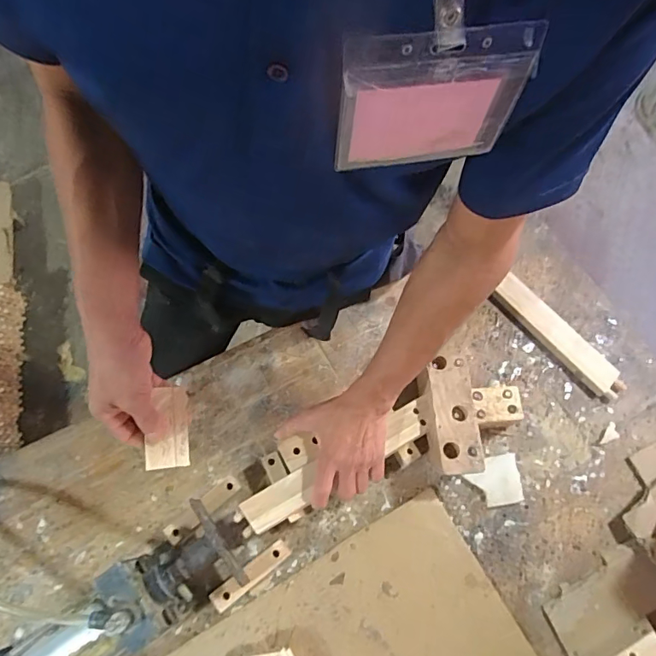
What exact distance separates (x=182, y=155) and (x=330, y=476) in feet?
1.386

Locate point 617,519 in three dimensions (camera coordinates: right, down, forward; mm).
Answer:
(394, 260, 653)

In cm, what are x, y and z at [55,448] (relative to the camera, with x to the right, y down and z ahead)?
(-39.5, 17.5, 69.5)

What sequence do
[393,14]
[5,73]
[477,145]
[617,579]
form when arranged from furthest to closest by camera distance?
[5,73]
[617,579]
[477,145]
[393,14]

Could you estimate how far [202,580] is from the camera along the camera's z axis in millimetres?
630

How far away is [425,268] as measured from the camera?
50.0 centimetres

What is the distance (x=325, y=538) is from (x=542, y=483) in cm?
31.4

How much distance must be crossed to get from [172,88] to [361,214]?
0.159 meters

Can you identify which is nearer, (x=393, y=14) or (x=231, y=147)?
(x=393, y=14)

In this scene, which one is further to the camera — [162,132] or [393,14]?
[162,132]

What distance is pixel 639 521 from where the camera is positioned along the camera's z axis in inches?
25.26

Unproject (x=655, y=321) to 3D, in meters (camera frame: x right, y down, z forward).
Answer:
(1.009, -0.020, 1.480)

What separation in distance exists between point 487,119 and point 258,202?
16.7cm

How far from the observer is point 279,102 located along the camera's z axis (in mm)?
263

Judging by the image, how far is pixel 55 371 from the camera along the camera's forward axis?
1.380m

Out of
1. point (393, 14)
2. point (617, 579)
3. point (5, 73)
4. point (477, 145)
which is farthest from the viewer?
point (5, 73)

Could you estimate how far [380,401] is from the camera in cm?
59.3

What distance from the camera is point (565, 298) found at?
78.1 centimetres

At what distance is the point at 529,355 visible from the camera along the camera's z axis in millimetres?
746

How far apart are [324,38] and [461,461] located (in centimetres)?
52.4

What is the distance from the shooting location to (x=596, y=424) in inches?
27.73

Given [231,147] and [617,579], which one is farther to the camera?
[617,579]
